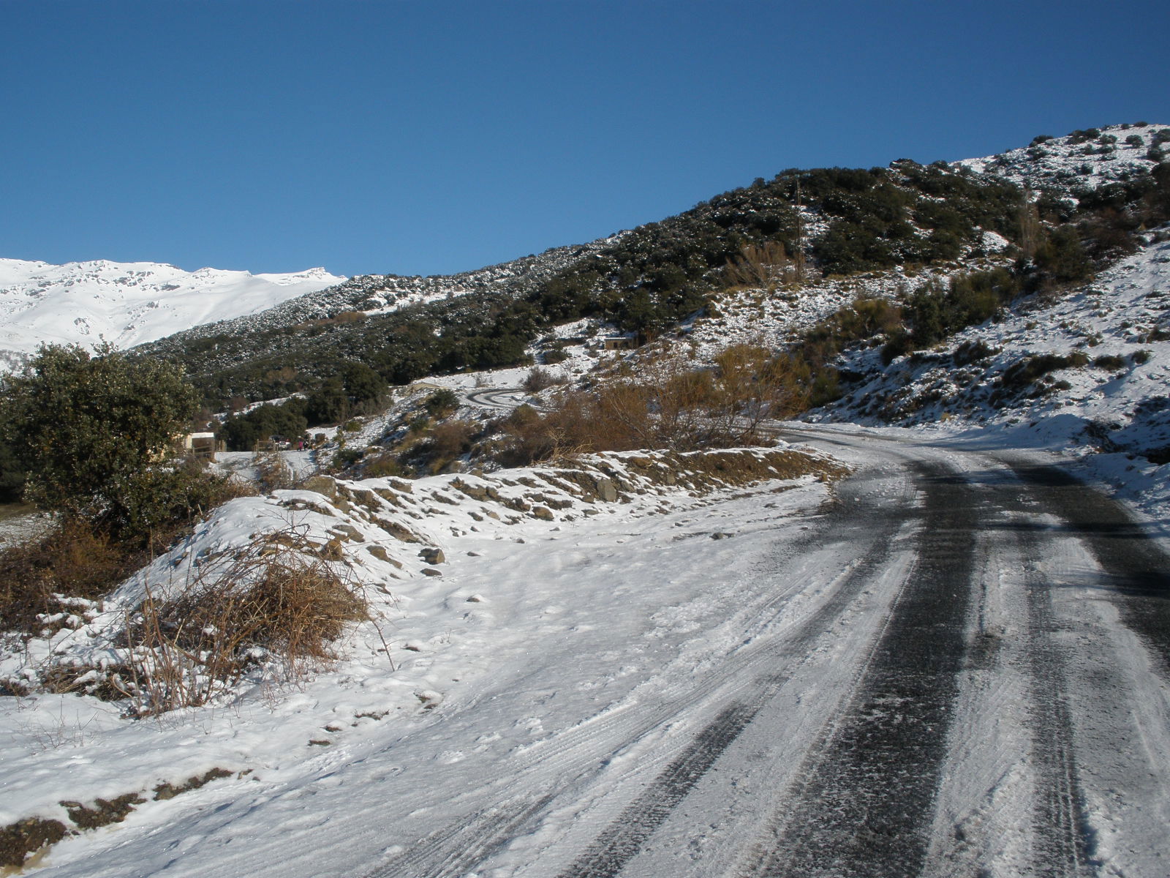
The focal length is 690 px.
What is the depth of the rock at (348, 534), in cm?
737.5
